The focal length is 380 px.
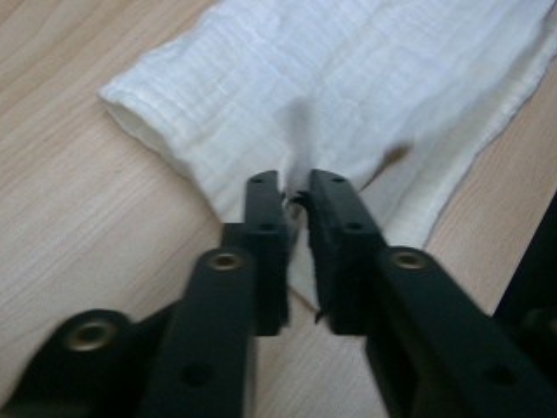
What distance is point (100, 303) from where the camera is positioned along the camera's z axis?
0.132 metres

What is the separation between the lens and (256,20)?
179 mm

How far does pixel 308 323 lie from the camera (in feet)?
0.456

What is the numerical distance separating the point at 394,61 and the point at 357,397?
0.151m

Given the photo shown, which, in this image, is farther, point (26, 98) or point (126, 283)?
point (26, 98)

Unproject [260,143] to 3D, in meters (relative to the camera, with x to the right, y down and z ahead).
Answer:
(-0.008, -0.026, 0.153)

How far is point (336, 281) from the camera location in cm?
8.1

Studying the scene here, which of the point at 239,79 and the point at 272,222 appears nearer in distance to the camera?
the point at 272,222

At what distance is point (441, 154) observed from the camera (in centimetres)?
17.4

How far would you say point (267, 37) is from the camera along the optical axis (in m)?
0.177

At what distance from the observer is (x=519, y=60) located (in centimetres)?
20.0

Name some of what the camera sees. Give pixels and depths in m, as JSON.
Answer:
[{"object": "cloth", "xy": [335, 79], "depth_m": 0.175}]

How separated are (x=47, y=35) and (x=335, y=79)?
0.137 metres

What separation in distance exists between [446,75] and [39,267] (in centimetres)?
19.9

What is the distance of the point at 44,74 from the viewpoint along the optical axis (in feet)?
0.540

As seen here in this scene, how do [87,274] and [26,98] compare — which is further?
[26,98]

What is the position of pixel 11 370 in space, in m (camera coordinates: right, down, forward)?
(-0.088, 0.053, 0.120)

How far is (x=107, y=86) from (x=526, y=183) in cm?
19.3
